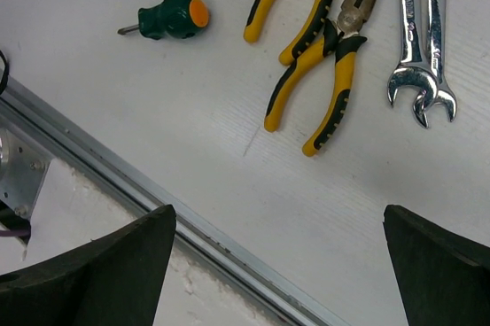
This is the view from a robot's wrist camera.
Q1. From the viewpoint of someone looking out from the camera, is the yellow pliers at pixel (342,38) on their right or left?
(1) left
(2) right
A1. 2

Q2. Placing cropped thumbnails of the yellow pliers at pixel (342,38) and the green screwdriver at pixel (181,16) side by side in their original left-to-right order, which would be at the right end, the green screwdriver at pixel (181,16) or the yellow pliers at pixel (342,38)?
(1) the green screwdriver
(2) the yellow pliers
A2. 2

